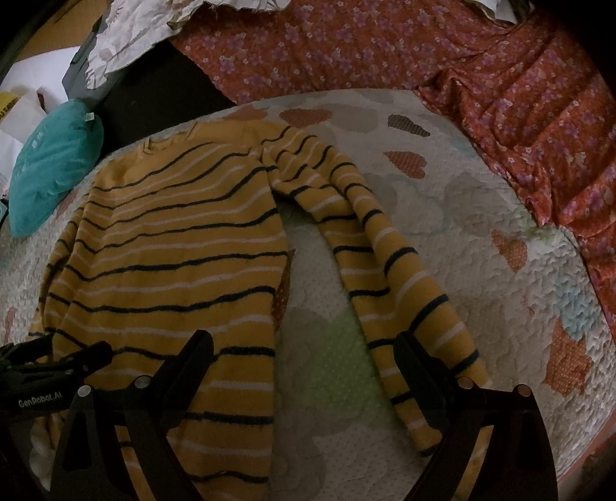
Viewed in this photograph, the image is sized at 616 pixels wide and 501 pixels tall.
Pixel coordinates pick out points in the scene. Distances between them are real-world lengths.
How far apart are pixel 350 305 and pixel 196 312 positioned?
0.117 meters

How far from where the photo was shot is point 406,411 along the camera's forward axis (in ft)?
0.387

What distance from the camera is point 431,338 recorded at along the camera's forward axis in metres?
0.122

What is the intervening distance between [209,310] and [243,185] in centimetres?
12.1

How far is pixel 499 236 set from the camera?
0.661 ft

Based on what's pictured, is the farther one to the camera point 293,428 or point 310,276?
point 310,276

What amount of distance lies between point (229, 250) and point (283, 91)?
43.5cm

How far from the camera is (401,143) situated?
0.297 metres

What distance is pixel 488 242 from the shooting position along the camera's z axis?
0.650 feet

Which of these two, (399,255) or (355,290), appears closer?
(399,255)

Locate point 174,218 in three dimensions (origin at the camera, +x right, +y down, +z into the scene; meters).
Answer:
(-0.140, -0.050, 0.225)

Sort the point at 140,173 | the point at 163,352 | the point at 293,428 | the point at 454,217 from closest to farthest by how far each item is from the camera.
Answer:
the point at 293,428
the point at 163,352
the point at 454,217
the point at 140,173

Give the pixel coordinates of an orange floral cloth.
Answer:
(462, 69)

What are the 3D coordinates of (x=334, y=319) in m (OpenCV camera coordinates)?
(0.022, 0.040, 0.169)

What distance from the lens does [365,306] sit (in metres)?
0.171

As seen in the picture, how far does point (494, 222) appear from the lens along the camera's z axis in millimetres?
212

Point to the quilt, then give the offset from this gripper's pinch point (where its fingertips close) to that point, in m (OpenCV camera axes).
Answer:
(481, 215), offset (0.209, -0.095, 0.090)

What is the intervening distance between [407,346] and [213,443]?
4.66 inches

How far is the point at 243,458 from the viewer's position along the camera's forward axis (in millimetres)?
99
